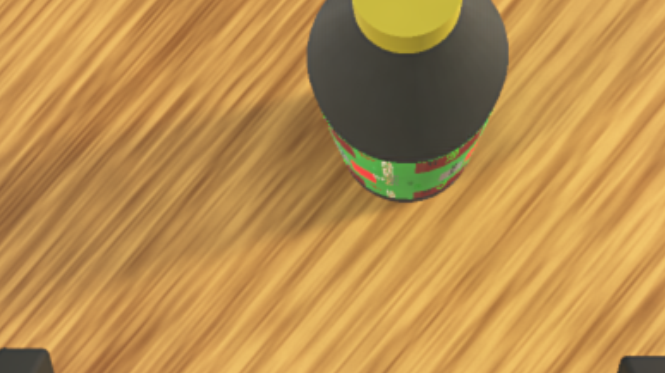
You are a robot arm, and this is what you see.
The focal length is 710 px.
The z-distance from the camera to the spot at pixel column 385, row 282 is 36.1 cm.
The z-distance from the camera to the spot at pixel column 564, row 9 is 37.2 cm.
The z-distance from the camera to the spot at pixel column 170, row 286 is 37.1 cm.
The z-distance from the camera to the bottle @ column 408, row 83 is 21.2 cm.
The z-distance from the camera to the spot at pixel column 59, row 267 is 37.9 cm.
The z-distance from the camera to the spot at pixel column 425, row 67 is 20.8 cm.
